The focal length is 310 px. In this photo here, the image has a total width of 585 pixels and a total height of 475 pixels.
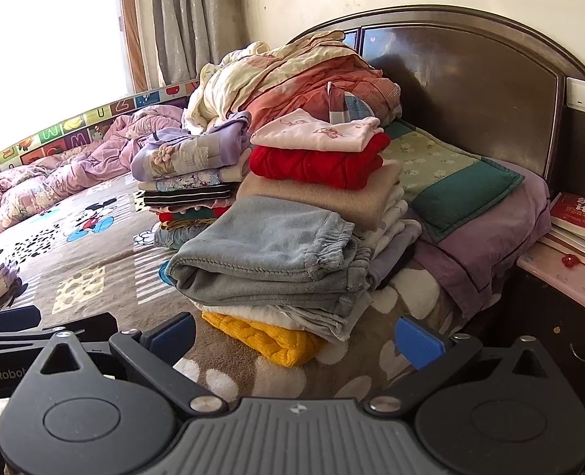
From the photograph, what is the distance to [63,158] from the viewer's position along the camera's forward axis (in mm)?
1378

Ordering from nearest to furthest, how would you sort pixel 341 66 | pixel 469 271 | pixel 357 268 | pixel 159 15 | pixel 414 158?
pixel 357 268 → pixel 469 271 → pixel 414 158 → pixel 341 66 → pixel 159 15

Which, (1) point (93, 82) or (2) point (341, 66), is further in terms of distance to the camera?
(1) point (93, 82)

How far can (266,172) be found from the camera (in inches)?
15.62

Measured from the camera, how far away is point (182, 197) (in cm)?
50.2

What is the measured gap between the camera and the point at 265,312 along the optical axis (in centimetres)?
33.0

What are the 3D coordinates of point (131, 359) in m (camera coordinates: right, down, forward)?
(-0.043, 0.033, 0.069)

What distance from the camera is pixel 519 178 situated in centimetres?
45.9

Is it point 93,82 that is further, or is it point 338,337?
point 93,82

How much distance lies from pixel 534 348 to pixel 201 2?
210.1cm

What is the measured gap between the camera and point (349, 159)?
0.330 m

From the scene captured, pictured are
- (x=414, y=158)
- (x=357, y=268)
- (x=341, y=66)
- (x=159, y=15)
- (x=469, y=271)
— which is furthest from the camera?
(x=159, y=15)

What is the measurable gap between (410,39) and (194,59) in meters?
1.405

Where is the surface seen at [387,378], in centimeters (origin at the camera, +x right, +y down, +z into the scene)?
(12.9, 19.2, 36.9)

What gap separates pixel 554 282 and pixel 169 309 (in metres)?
0.622

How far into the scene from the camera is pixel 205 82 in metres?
0.915

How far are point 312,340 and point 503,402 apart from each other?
29.7cm

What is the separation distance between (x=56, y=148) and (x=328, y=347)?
76.03 inches

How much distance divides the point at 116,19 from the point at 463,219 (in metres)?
2.183

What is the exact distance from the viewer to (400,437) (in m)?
0.045

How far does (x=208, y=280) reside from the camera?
1.129 ft

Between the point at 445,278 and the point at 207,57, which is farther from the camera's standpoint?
the point at 207,57

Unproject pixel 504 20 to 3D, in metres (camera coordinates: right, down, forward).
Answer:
(0.512, -0.534, 0.461)
